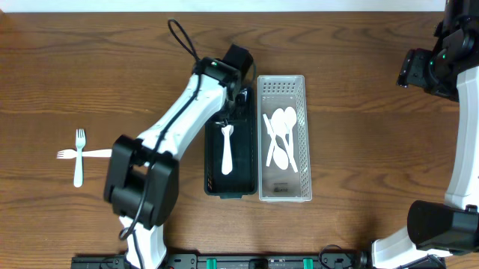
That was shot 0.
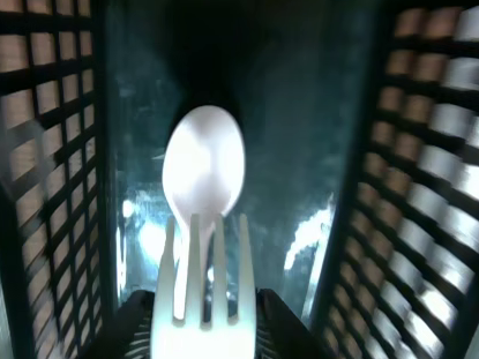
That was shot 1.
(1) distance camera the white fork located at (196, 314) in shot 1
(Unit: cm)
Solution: Approximately 9.1 centimetres.
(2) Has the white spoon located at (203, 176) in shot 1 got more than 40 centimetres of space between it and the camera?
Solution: No.
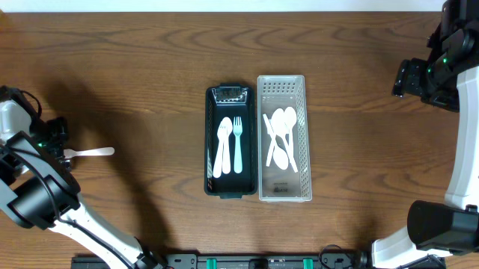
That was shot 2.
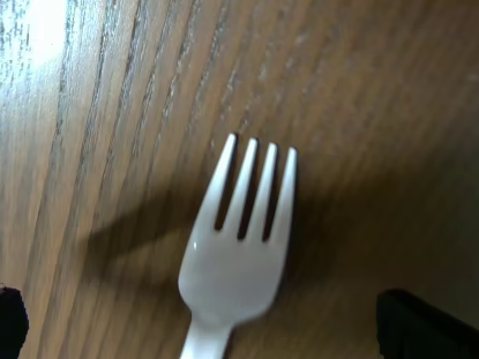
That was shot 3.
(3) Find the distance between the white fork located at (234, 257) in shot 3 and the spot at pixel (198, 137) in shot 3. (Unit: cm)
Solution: That's roughly 3.5 centimetres.
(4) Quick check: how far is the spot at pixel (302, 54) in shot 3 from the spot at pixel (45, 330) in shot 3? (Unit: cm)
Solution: 11.8 centimetres
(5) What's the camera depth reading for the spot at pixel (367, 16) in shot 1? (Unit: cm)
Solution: The spot at pixel (367, 16) in shot 1 sits about 14.3 centimetres away.
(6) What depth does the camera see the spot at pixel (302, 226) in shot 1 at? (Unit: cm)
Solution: Roughly 17.5 centimetres from the viewpoint.
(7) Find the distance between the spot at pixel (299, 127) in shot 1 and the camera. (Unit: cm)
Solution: I'd say 15.7 centimetres.
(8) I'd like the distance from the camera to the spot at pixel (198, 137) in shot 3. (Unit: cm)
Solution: Looks like 9.5 centimetres.
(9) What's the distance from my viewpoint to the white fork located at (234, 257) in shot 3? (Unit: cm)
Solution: 10.4 centimetres.
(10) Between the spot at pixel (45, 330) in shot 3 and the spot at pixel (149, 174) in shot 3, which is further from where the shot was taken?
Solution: The spot at pixel (45, 330) in shot 3 sits farther back.
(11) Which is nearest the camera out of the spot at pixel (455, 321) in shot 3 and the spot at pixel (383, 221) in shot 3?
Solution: The spot at pixel (455, 321) in shot 3, I think.
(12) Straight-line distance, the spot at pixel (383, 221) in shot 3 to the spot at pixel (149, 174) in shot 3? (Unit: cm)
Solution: Somewhere around 6.5 centimetres.
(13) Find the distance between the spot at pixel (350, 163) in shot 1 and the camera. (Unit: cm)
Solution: 16.4 centimetres or so.
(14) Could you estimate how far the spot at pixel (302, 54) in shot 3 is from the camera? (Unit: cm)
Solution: Around 8.8 centimetres.
